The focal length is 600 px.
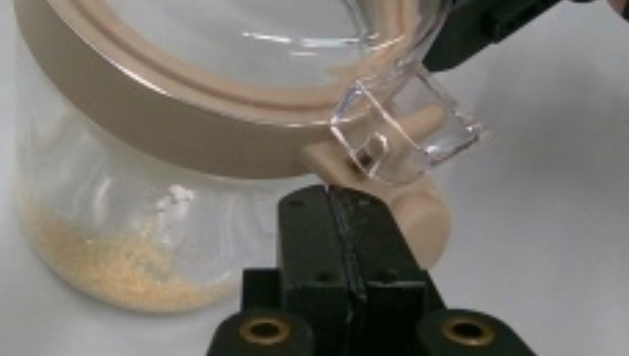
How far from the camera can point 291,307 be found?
0.260 feet

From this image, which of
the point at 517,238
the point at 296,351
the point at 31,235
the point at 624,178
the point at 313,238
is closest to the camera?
the point at 296,351

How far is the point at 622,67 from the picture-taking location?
34.5cm

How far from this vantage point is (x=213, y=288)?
174 mm

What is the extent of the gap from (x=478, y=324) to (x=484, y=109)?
8.62 inches

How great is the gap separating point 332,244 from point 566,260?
19.3 cm

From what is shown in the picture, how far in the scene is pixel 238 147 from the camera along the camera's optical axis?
11.0cm

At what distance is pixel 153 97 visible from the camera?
0.104 meters

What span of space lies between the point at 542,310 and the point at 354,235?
16.9 cm

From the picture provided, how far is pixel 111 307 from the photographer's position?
0.534ft

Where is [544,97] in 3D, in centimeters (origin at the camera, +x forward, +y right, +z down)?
(30.2, 11.0, -3.8)

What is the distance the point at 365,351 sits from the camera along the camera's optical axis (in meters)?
0.079

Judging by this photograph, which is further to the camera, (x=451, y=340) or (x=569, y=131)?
(x=569, y=131)

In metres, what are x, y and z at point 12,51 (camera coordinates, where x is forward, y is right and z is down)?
(0.195, -0.100, -0.042)

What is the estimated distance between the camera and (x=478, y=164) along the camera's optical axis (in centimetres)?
25.9

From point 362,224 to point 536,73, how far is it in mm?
248

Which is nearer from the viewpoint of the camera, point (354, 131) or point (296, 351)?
point (296, 351)

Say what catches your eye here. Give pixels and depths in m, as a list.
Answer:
- little tan powder (117, 271): 0.162 m
